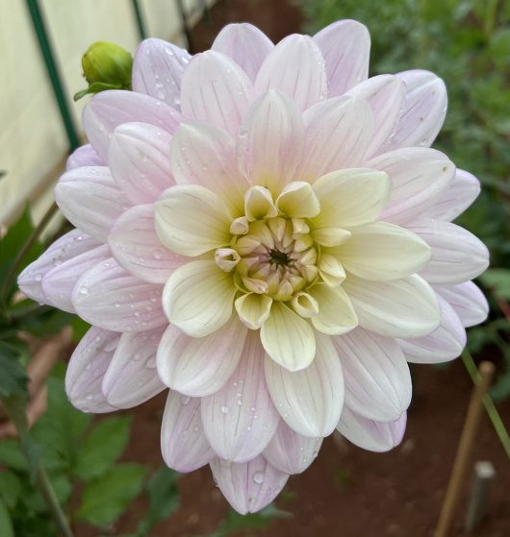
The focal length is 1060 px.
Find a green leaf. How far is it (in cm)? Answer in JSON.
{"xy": [111, 494], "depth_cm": 53.6}
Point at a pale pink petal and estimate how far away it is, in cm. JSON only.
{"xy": [242, 408], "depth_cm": 33.1}
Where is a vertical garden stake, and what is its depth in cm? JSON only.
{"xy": [479, 494], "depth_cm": 64.9}
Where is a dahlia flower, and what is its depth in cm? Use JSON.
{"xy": [262, 251], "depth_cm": 34.4}
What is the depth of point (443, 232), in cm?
33.3
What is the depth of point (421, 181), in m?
0.324
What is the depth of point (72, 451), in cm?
53.2
